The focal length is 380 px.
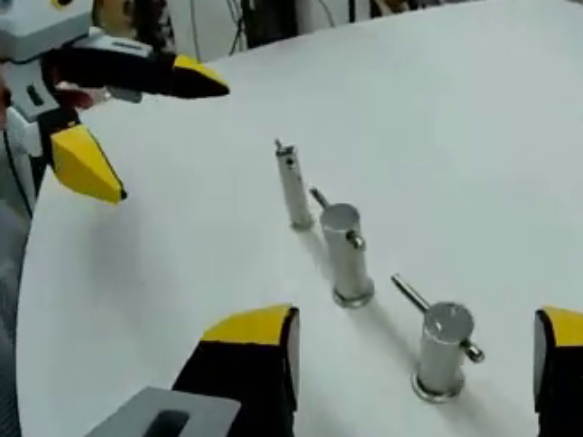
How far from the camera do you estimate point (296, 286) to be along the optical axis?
23.6cm

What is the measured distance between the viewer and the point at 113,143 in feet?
1.399

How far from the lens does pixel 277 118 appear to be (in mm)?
396

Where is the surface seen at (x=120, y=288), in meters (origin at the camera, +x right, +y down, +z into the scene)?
(-0.130, 0.056, 0.260)

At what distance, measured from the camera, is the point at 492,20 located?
0.566 meters

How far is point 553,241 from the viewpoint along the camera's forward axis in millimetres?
209

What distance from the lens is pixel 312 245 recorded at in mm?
258

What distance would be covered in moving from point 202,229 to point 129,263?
0.067 meters

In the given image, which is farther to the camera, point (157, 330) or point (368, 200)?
point (368, 200)

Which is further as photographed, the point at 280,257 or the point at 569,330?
the point at 280,257

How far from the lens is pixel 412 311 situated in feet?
0.673

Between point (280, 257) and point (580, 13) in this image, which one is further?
point (580, 13)

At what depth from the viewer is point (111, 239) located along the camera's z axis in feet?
0.982

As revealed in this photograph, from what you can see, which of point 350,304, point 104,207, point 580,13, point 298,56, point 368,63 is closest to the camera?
point 350,304

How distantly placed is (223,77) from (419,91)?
0.282 metres

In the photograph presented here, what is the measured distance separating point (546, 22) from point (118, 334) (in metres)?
0.819

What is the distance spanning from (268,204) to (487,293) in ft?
0.570

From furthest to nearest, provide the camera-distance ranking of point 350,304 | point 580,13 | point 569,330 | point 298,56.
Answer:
point 580,13
point 298,56
point 350,304
point 569,330

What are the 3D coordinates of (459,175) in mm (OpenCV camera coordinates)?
(133, -32, 278)

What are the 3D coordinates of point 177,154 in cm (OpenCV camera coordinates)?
(-12.2, -6.1, 38.0)

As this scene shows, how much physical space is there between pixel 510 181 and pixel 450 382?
0.593 ft

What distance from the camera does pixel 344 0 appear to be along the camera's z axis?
70.51 inches

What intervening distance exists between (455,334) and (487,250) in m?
0.116
